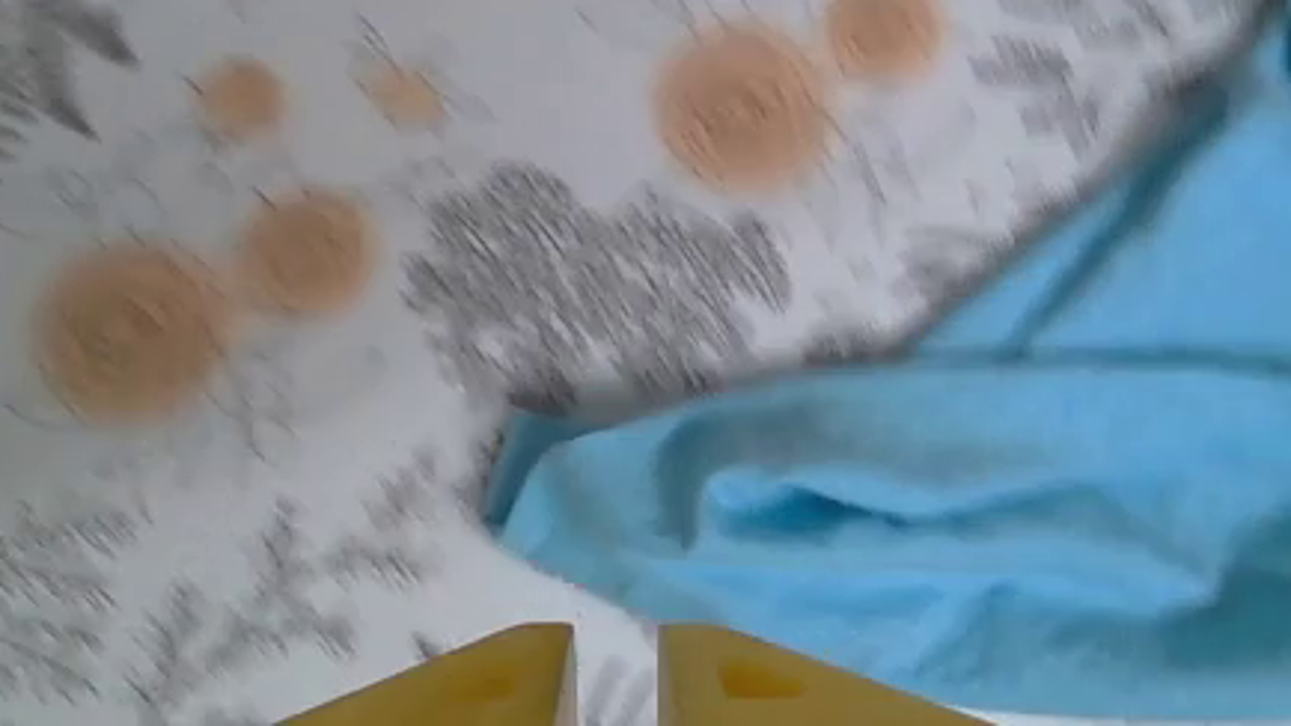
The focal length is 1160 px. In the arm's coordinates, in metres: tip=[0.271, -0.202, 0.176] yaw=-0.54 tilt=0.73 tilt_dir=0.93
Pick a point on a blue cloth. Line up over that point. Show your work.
Blue cloth: pixel (1212, 465)
Spot straight below the gripper: (546, 614)
Gap right in the image ≈ 0.152 m
Gap up in the image ≈ 0.030 m
Image right, in the arm's axes = (cos(yaw), sin(yaw)) = (cos(-0.54), sin(-0.54)) = (0.858, -0.514)
Image up, in the arm's axes = (-sin(yaw), cos(yaw)) = (0.514, 0.858)
Move = gap right * image right + gap up * image up = 0.152 * (0.858, -0.514) + 0.030 * (0.514, 0.858) = (0.146, -0.052) m
Target = tip + move = (0.271, -0.202) + (0.146, -0.052) = (0.417, -0.254) m
Length of the move = sqrt(0.146^2 + (-0.052)^2) = 0.155 m
Already lined up (within 0.02 m)? 0.155 >= 0.02, so no
